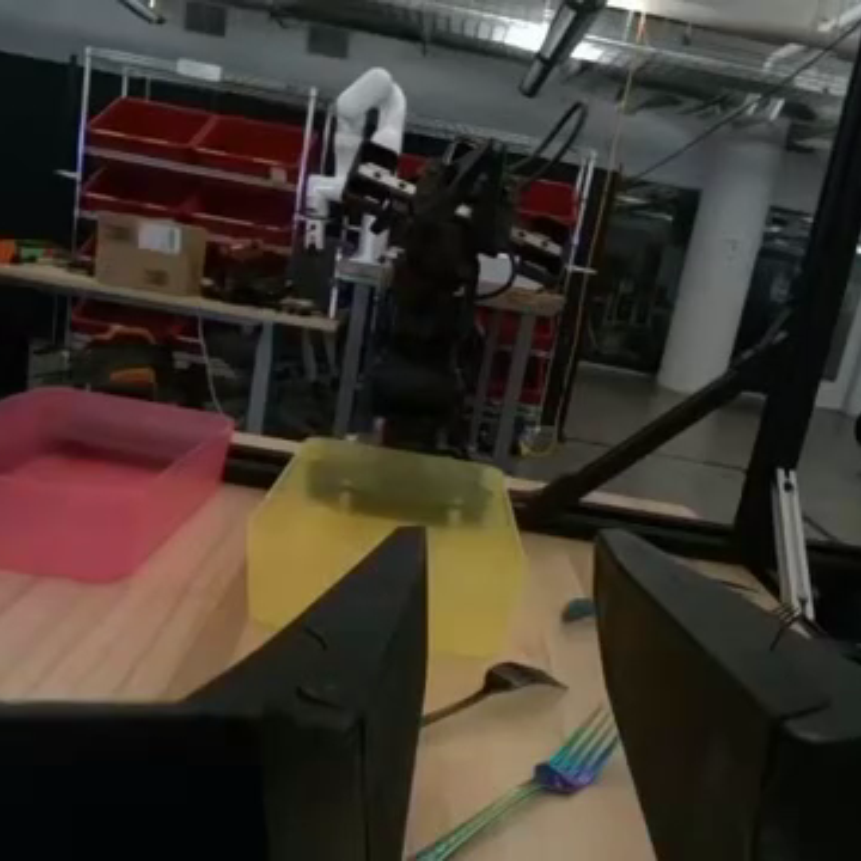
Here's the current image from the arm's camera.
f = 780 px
Given the gripper's current pointing direction, how far ahead of the fingertips is the blue-handled fork (mm)?
Answer: around 227 millimetres
In the gripper's frame of reference, is the blue-handled fork up or down from the jaws' axis, and how much (mm)?
Answer: down: 251 millimetres
Which way should the end effector shift to line up with the blue-handled fork, left or right?
Answer: right
